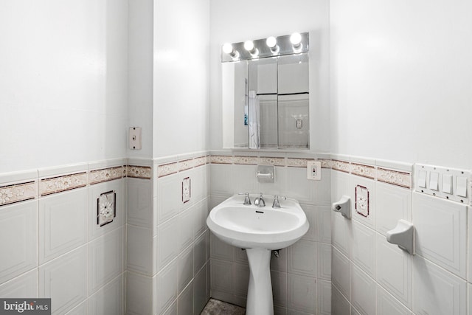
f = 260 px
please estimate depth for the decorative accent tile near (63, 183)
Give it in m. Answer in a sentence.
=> Along the camera's viewing axis, the decorative accent tile near (63, 183) is 0.98 meters out.
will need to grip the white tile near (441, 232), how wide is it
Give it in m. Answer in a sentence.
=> The physical width of the white tile near (441, 232) comes out to 0.18 meters.
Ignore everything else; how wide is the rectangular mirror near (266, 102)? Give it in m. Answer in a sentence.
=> The breadth of the rectangular mirror near (266, 102) is about 0.61 meters.
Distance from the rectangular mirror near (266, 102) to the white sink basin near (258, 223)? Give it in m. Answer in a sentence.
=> The distance separating the white sink basin near (258, 223) and the rectangular mirror near (266, 102) is roughly 0.76 meters.
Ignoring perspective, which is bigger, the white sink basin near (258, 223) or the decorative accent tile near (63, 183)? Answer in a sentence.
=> Of the white sink basin near (258, 223) and the decorative accent tile near (63, 183), the object with the longer maximum extent is the white sink basin.
